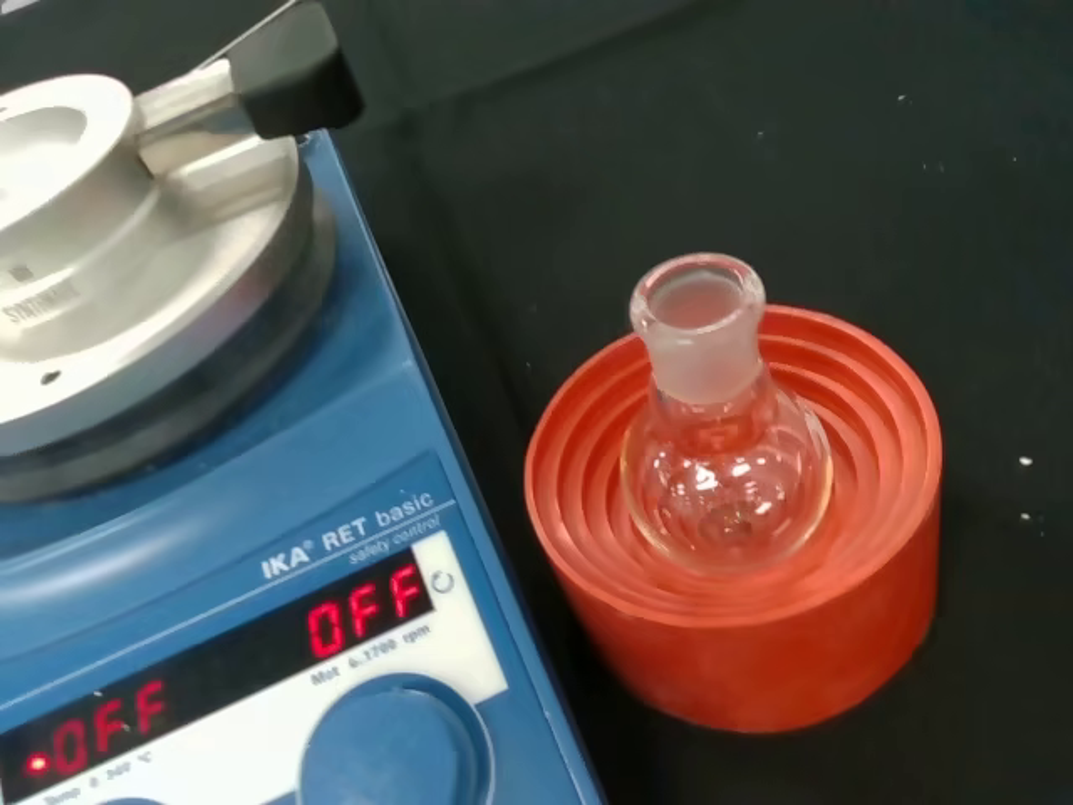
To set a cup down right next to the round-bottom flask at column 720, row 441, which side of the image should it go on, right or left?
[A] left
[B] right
[B]
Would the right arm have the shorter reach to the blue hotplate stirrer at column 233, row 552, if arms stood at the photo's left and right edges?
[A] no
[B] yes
[A]
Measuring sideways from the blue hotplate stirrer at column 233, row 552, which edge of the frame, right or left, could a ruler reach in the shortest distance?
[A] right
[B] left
[B]
